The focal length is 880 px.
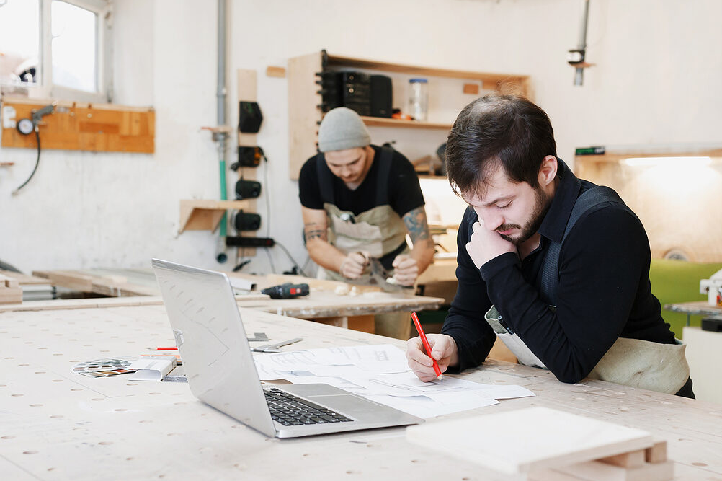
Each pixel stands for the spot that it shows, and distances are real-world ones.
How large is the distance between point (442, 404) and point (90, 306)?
5.63ft

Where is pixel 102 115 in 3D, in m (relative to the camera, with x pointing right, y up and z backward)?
(-1.49, 0.72, -5.10)

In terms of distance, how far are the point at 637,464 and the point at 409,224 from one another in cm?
304

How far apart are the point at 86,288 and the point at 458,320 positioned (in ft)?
9.09

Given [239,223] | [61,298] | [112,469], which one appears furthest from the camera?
[239,223]

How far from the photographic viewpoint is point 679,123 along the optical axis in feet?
18.2

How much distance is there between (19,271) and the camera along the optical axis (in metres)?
4.87

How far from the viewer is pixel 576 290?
1630mm

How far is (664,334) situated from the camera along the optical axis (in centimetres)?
184

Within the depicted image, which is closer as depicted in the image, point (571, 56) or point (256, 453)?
point (256, 453)

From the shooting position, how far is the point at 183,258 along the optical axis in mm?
5439

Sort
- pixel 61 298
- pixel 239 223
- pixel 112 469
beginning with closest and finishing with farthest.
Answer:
pixel 112 469 → pixel 61 298 → pixel 239 223

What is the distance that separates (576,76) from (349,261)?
120 inches

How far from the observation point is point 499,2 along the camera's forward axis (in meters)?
6.50

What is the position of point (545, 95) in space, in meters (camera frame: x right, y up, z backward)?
(1.34, 1.06, -6.39)

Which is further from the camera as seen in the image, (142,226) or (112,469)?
(142,226)

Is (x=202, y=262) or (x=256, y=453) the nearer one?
(x=256, y=453)

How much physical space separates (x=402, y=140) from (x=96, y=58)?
6.76 feet

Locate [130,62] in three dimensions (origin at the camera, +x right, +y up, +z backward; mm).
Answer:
(-1414, 1093, -5431)

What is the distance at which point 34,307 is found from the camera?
2.84 m

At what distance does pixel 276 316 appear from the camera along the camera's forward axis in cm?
267

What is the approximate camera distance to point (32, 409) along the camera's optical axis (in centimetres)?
143

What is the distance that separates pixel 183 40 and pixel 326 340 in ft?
11.8
